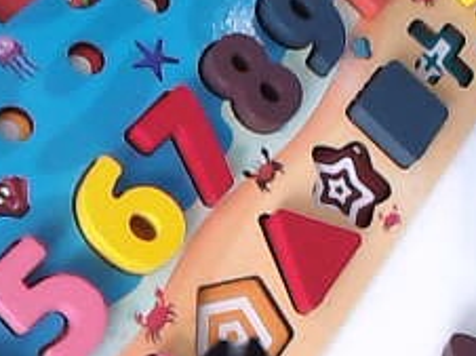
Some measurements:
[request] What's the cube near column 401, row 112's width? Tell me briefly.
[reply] About 33 mm across.
